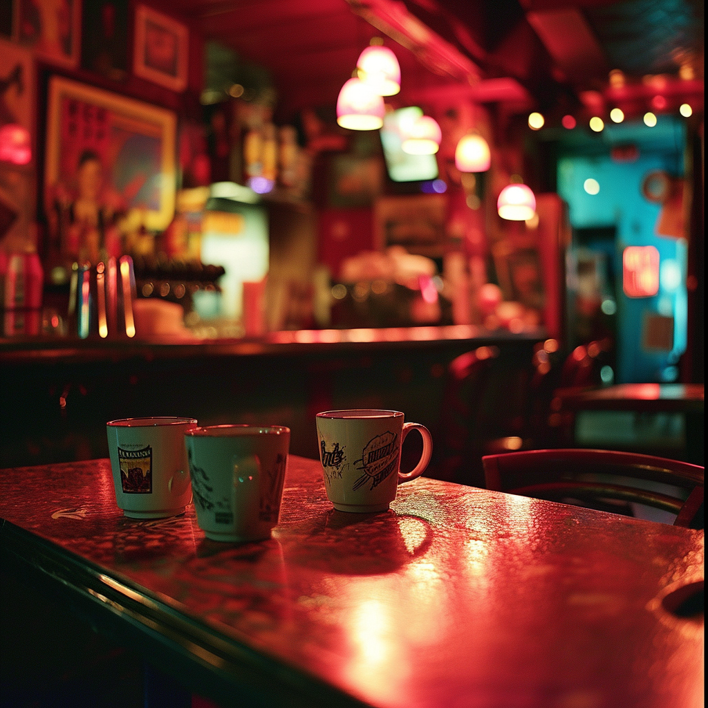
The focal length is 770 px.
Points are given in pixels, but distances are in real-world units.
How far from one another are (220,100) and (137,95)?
1479mm

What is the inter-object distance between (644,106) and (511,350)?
3.39 meters

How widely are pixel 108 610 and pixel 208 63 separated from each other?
20.3 ft

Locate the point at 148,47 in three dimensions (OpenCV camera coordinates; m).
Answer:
(-1.21, -1.81, 4.53)

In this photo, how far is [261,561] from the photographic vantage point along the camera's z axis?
66 cm

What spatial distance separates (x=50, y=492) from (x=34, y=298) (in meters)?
1.68

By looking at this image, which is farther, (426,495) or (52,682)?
(52,682)

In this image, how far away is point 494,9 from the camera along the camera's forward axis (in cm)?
577

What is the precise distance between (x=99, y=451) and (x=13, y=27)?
2701mm

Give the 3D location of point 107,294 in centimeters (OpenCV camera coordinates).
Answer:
(-78, -19, 244)

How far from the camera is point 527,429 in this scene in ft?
13.4

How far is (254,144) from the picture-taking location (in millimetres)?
5883

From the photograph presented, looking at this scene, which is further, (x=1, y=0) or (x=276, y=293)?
(x=276, y=293)

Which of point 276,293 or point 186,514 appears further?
point 276,293

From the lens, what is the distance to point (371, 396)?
3.32m

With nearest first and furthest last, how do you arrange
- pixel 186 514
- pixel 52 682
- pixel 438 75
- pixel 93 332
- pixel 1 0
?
1. pixel 186 514
2. pixel 52 682
3. pixel 93 332
4. pixel 1 0
5. pixel 438 75

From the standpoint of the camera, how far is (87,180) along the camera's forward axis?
4219 millimetres

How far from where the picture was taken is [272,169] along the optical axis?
610 centimetres

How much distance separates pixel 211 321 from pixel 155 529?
5.18 m

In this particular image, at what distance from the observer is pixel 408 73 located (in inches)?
265

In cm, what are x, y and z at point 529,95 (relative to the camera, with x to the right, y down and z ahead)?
(153, -225, 667)

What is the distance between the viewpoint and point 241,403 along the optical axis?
2512 millimetres

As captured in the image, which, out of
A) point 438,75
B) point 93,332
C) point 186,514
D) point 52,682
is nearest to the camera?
point 186,514
